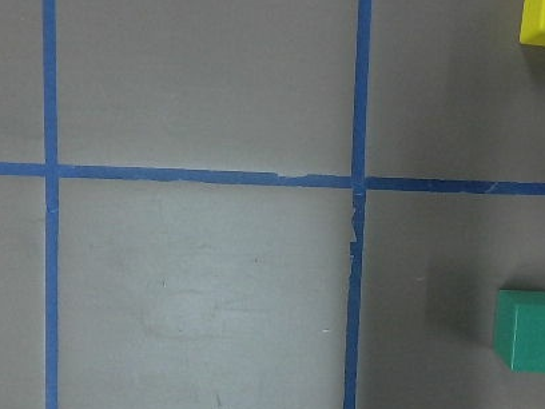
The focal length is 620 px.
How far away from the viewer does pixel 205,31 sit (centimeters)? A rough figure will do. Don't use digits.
forty-eight centimetres
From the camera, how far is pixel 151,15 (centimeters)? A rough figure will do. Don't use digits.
forty-eight centimetres
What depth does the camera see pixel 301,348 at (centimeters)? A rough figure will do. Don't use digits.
forty-nine centimetres
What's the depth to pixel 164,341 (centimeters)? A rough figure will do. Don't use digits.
fifty centimetres
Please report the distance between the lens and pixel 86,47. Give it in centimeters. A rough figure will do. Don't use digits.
forty-nine centimetres
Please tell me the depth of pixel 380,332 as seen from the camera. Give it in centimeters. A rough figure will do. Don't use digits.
forty-nine centimetres
